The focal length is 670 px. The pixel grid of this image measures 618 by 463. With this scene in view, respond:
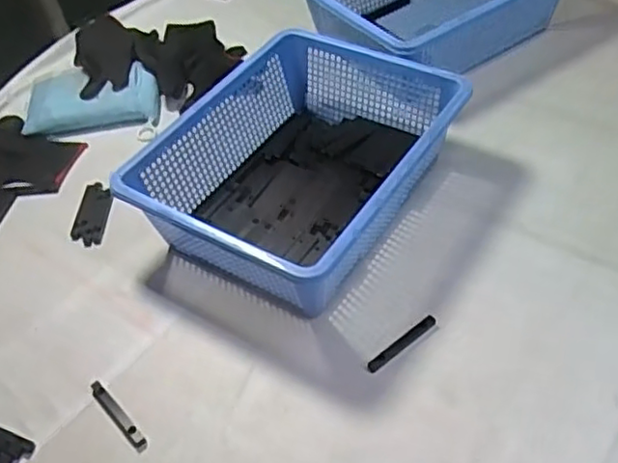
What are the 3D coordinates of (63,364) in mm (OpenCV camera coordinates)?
(-223, 120, 611)

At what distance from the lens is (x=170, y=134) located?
69.0 cm

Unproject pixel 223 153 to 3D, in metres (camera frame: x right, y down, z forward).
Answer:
(-0.097, -0.088, 0.762)

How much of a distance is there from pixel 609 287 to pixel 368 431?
252 mm

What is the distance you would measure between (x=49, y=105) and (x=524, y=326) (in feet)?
2.14

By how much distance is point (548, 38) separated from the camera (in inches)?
34.89

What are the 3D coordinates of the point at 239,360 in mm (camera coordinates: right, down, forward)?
(-62, 116, 604)

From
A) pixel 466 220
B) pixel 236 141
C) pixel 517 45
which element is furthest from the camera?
pixel 517 45

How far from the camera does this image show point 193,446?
543 millimetres

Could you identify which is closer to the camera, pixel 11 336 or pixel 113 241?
pixel 11 336

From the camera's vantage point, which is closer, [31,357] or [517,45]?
[31,357]

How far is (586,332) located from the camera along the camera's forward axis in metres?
0.57

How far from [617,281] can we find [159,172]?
0.45 metres

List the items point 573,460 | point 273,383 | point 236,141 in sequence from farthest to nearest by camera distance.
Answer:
point 236,141, point 273,383, point 573,460

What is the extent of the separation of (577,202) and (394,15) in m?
0.47

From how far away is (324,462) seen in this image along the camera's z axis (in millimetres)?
526

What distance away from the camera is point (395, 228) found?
2.290ft

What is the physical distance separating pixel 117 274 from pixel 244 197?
0.515 feet

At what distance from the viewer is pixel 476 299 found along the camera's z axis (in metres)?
0.61

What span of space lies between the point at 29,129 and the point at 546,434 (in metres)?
0.71

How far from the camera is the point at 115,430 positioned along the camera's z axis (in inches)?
22.29

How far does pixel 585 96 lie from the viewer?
0.80 meters

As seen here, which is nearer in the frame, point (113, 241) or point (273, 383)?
point (273, 383)
